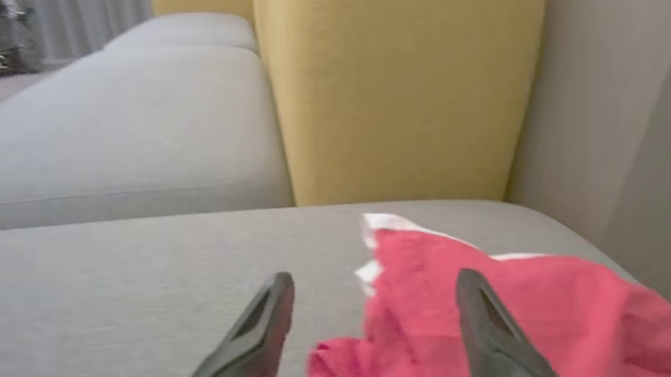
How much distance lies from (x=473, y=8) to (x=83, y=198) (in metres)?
0.519

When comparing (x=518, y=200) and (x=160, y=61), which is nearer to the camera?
(x=518, y=200)

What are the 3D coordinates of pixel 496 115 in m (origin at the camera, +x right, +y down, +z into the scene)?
(0.207, -0.094, 0.524)

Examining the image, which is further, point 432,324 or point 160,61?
point 160,61

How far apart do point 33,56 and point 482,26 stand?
132.15 inches

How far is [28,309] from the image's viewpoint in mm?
271

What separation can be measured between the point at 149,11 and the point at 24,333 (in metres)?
3.659

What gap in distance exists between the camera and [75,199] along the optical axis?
1.753 feet

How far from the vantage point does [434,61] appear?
47.7 centimetres

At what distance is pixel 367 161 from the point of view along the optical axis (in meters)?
0.519

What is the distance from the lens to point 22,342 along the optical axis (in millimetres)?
244

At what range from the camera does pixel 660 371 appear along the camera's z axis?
0.154 metres

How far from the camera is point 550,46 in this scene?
1.670 ft

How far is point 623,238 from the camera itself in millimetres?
439

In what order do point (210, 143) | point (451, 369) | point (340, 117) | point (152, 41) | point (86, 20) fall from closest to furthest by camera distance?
1. point (451, 369)
2. point (340, 117)
3. point (210, 143)
4. point (152, 41)
5. point (86, 20)

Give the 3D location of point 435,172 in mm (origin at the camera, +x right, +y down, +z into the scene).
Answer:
(133, -21, 538)

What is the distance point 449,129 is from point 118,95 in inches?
25.47

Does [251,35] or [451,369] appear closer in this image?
[451,369]

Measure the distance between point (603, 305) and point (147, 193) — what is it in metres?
0.532

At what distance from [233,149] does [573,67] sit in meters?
0.471

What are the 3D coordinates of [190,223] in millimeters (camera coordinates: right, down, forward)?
(-136, 34, 393)

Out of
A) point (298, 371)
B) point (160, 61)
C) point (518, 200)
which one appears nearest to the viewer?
point (298, 371)

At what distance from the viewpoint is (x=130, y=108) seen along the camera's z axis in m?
0.753
